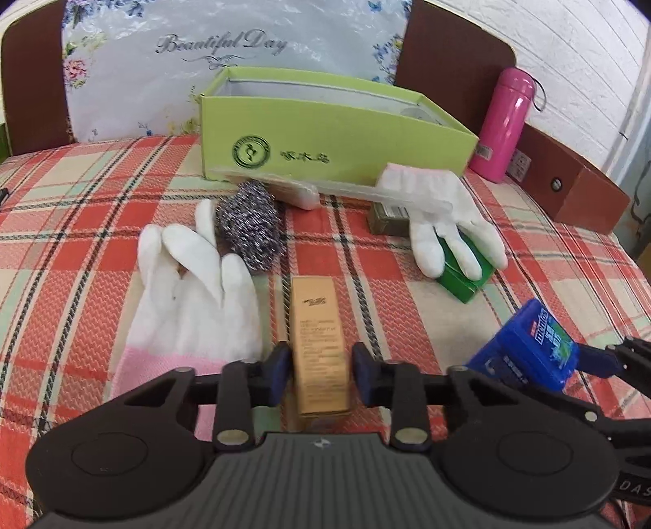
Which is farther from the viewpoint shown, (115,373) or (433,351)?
(433,351)

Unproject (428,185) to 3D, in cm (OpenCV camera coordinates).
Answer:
(10.1, -8.5, 26.4)

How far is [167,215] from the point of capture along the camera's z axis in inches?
9.12

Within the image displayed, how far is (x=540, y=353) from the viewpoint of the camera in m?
0.128

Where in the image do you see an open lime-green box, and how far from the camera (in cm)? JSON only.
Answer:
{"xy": [338, 134], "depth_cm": 25.6}

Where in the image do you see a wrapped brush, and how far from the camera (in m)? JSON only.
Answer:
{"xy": [366, 189], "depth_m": 0.258}

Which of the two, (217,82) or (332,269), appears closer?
(332,269)

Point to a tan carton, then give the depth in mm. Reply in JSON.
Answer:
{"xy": [317, 326], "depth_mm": 139}

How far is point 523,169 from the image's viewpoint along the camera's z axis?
0.426 metres

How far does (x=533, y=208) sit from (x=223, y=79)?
47.8 cm

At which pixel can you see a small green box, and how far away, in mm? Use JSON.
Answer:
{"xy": [464, 281], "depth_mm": 220}

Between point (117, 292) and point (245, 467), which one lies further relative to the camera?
point (117, 292)

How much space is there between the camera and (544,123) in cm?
43.7

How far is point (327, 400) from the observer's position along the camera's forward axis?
118 mm

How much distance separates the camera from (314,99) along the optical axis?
361mm

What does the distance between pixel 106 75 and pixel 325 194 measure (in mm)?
359

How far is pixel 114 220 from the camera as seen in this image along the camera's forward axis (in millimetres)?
215

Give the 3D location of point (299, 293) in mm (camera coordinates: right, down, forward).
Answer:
(-11, 9, 152)

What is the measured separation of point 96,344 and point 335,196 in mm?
244

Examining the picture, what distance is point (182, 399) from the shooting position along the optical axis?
0.073 metres

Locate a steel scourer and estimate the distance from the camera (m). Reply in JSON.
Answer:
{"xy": [248, 224], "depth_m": 0.191}

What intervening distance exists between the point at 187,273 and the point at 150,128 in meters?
0.312
